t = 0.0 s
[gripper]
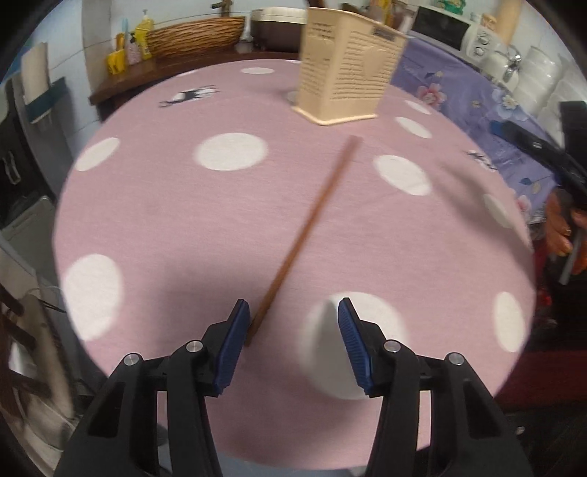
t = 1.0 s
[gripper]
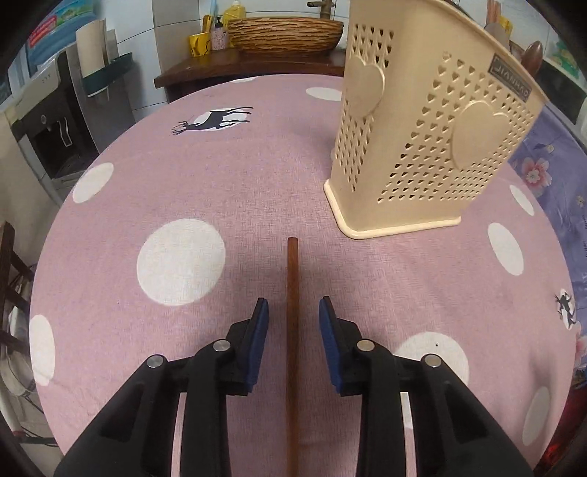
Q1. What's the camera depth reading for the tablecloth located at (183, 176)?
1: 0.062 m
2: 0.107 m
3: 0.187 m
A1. 3: 0.187 m

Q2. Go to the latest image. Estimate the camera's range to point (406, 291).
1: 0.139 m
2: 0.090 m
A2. 1: 0.139 m

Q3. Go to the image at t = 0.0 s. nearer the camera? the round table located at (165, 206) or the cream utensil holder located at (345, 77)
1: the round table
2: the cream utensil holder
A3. 1: the round table

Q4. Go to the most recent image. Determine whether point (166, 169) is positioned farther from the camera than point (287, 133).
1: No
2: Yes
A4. 1: No

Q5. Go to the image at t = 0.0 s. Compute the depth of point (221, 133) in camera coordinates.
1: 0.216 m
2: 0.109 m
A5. 1: 0.216 m

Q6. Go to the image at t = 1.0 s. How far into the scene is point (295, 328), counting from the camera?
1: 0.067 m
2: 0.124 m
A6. 2: 0.124 m

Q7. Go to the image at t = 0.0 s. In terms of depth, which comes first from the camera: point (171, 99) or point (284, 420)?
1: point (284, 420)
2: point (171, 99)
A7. 1: point (284, 420)

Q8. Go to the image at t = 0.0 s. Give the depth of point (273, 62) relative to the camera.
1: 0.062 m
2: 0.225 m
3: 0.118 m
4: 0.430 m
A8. 4: 0.430 m

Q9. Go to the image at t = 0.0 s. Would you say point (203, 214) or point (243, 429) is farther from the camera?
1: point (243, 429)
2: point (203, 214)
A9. 2: point (203, 214)

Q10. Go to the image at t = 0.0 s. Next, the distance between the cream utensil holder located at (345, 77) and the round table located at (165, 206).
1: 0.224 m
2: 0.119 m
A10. 1: 0.224 m

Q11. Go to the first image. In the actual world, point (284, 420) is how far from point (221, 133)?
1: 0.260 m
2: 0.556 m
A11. 1: 0.260 m

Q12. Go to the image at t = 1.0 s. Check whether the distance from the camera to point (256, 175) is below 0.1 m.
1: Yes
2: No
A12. 2: No

